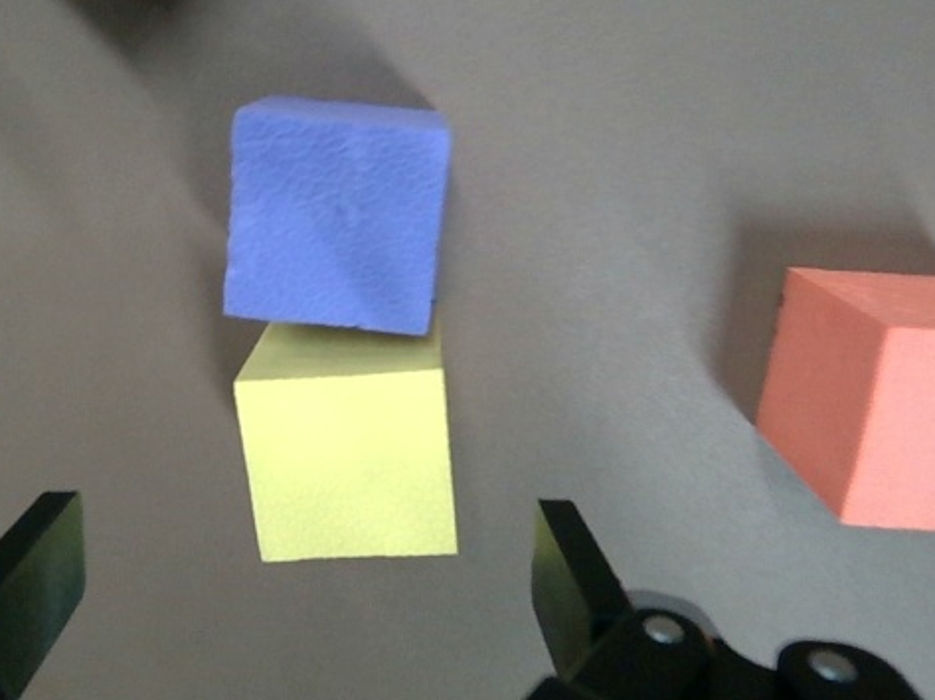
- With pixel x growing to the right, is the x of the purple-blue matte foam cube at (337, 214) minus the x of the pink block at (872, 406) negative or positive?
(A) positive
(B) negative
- (B)
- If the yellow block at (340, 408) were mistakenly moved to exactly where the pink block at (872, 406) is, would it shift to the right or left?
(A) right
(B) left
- (A)
